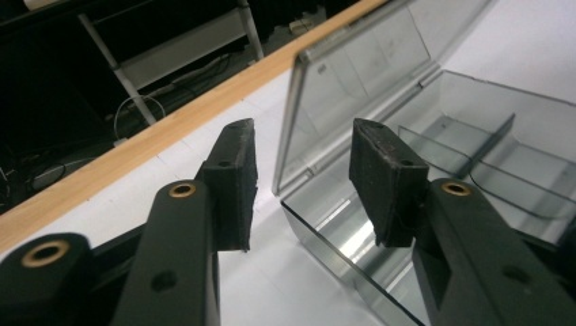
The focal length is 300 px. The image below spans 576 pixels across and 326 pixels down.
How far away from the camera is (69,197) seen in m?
0.334

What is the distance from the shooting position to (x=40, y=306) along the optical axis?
0.045 m

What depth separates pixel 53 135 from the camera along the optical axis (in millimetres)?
1426

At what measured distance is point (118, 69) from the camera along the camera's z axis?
137.0cm

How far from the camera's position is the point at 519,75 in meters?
0.290

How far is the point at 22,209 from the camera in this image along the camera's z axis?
1.106 feet

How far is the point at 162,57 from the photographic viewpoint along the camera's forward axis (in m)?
1.505

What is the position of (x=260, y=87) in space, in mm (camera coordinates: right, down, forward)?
(-37, -98, 379)

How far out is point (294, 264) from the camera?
8.04 inches

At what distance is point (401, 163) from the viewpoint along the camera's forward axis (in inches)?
3.07

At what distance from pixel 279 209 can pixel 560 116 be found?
0.686ft

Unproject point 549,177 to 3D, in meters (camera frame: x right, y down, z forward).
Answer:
(0.184, 0.009, 0.207)

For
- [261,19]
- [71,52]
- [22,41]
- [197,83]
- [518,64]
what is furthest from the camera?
[197,83]

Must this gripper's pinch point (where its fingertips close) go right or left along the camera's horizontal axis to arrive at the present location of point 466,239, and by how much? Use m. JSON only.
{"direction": "right", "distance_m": 0.030}

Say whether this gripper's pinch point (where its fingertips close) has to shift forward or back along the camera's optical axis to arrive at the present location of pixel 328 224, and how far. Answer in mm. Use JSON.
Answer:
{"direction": "forward", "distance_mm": 112}

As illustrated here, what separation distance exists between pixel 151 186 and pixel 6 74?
143.8cm

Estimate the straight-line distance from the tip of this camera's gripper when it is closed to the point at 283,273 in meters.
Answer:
0.123

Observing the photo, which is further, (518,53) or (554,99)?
(518,53)

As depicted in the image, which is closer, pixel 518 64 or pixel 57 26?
pixel 518 64

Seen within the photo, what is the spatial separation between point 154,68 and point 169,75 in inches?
4.01

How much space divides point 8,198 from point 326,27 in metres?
1.562

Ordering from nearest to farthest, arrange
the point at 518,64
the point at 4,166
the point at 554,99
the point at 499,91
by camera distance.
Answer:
the point at 554,99 < the point at 499,91 < the point at 518,64 < the point at 4,166

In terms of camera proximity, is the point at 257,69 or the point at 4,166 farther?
the point at 4,166

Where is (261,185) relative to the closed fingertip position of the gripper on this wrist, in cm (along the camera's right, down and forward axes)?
(-2.9, 2.4, 15.4)

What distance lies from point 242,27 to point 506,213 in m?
1.799

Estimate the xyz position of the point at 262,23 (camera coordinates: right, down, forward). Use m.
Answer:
(-0.157, -0.849, 1.781)

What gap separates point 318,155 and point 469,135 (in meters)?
0.141
